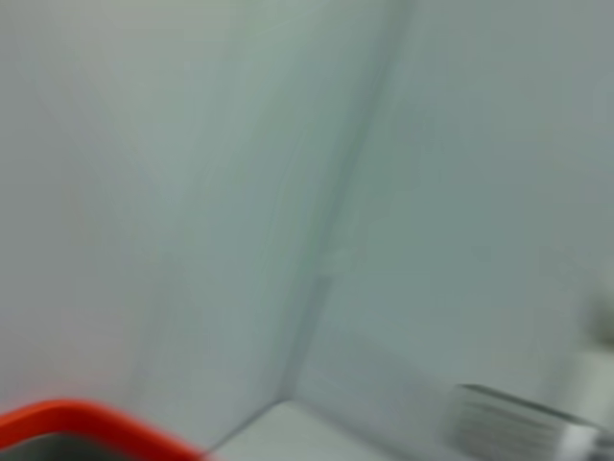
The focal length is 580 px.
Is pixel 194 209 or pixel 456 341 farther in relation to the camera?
pixel 456 341

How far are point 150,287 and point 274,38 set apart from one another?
0.28m

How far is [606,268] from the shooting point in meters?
0.75

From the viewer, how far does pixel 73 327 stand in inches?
18.79

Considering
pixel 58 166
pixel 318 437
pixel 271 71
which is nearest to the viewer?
pixel 58 166

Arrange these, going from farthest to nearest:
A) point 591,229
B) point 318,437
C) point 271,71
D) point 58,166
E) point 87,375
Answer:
point 318,437 → point 591,229 → point 271,71 → point 87,375 → point 58,166

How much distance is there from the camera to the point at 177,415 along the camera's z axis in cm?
70.0

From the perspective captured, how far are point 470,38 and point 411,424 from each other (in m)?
0.55

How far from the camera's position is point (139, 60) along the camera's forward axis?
0.44m

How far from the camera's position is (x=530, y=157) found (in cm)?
76.8

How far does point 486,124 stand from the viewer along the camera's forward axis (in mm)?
781

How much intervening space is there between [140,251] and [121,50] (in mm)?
178

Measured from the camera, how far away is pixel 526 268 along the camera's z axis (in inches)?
31.04

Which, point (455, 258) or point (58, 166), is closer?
point (58, 166)

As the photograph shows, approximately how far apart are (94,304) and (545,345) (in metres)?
0.59

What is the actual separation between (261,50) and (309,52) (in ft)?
0.37

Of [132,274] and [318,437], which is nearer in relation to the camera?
[132,274]

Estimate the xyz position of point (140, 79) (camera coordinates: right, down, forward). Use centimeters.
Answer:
(-12.1, -11.8, 44.7)

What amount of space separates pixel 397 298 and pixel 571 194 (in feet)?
0.89

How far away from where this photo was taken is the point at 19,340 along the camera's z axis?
429 mm

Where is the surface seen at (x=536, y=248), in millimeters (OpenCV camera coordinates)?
(313, 19, 781)

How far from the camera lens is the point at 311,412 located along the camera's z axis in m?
0.93

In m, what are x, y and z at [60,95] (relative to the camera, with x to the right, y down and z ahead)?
(-0.157, -0.091, 0.388)
